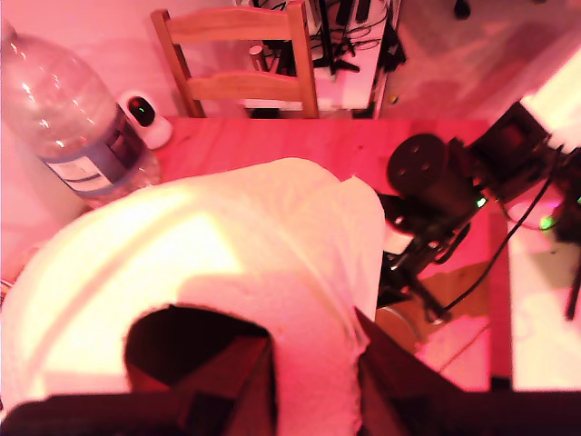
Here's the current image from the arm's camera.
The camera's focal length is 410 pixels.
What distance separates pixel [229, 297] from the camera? It's 9.7 cm away.
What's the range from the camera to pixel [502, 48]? I'd estimate 185.5 cm.
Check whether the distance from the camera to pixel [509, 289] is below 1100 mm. yes
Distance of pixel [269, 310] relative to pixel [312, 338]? approx 1.3 cm
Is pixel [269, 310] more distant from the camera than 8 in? no
